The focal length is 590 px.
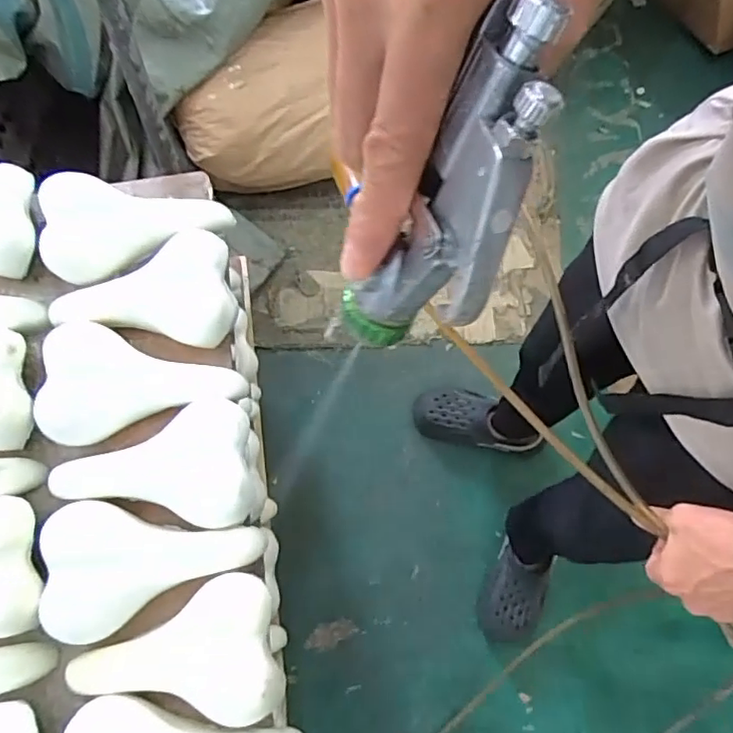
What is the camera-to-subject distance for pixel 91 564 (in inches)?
26.84

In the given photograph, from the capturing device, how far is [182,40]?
126.5 centimetres

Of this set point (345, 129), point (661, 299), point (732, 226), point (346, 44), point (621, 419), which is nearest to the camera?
point (346, 44)

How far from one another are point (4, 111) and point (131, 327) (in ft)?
2.925

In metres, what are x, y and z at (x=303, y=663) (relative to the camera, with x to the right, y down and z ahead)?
(-0.127, 0.600, 1.190)

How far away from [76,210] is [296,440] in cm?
65.2

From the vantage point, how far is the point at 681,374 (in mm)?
465

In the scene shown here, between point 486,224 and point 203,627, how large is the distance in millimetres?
674

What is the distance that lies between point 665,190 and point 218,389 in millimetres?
582

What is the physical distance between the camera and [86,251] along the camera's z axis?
0.861 m

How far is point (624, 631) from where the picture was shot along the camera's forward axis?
122.4 centimetres

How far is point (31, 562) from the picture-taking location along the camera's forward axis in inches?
28.81

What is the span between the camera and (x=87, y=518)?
0.735 m

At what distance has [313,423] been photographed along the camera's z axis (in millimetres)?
1310

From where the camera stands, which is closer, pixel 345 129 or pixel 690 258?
pixel 345 129

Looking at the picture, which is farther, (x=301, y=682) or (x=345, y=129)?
(x=301, y=682)

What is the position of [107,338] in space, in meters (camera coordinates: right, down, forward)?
(-0.361, -0.038, 0.819)

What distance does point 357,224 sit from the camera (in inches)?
8.05

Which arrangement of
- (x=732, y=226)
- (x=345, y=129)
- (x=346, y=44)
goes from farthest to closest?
(x=732, y=226) > (x=345, y=129) > (x=346, y=44)

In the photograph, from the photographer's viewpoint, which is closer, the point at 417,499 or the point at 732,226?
the point at 732,226

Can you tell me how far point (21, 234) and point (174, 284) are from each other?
0.803 feet

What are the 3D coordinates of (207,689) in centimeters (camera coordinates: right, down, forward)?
(-18.4, 37.3, 68.0)

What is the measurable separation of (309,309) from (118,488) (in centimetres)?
75.3
